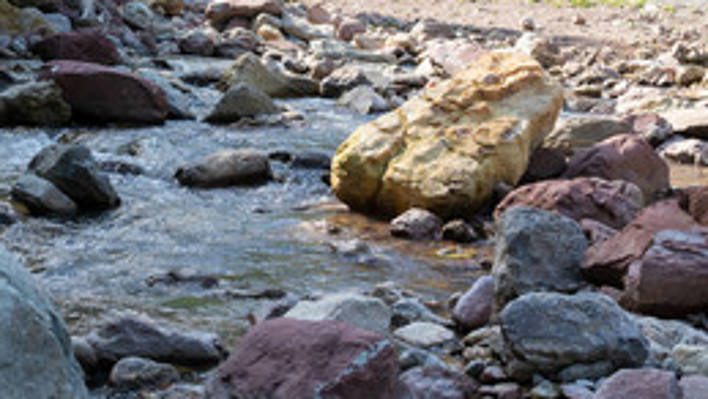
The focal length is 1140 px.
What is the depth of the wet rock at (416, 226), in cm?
703.1
